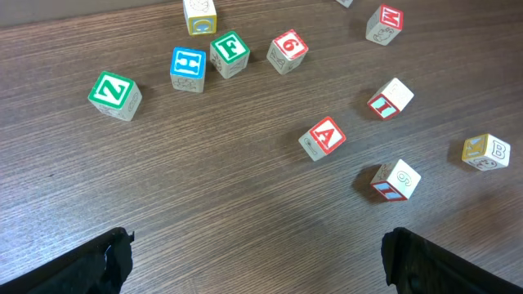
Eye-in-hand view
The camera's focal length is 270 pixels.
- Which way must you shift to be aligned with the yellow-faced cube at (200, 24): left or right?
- left
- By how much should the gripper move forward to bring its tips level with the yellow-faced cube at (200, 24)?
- about 23.3 cm
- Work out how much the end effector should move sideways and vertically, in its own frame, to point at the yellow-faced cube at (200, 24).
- left by 6.4 cm; up by 6.7 cm
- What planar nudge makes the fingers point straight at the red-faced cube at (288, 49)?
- right by 2.6 cm; up by 4.3 cm
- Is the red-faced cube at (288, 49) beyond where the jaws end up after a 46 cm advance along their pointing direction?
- no
